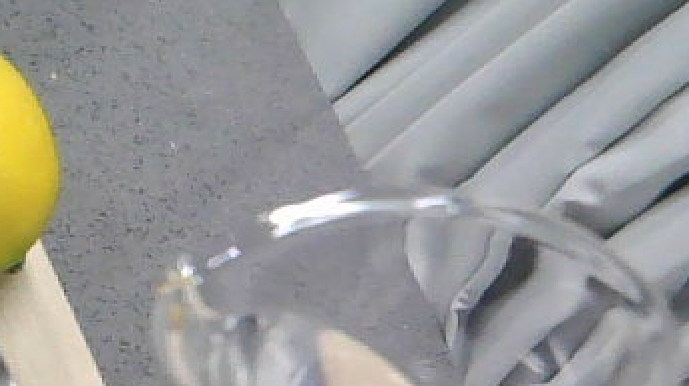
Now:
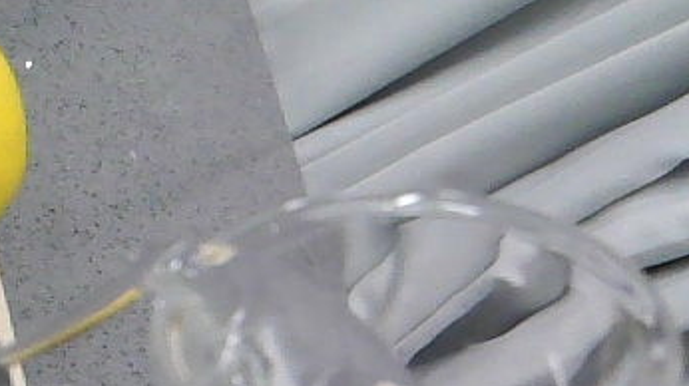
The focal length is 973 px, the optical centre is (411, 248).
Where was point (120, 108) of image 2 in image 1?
[152, 102]
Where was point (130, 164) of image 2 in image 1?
[171, 155]
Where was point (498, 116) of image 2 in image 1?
[530, 38]
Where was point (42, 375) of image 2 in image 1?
[121, 373]
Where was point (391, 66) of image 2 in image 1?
[414, 9]
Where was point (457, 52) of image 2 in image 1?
out of view
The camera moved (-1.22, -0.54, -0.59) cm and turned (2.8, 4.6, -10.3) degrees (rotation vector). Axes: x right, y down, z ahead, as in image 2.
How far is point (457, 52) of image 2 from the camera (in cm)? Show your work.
In image 1: out of view, so can't triangulate
Depth by eye ≈ 69.5 cm
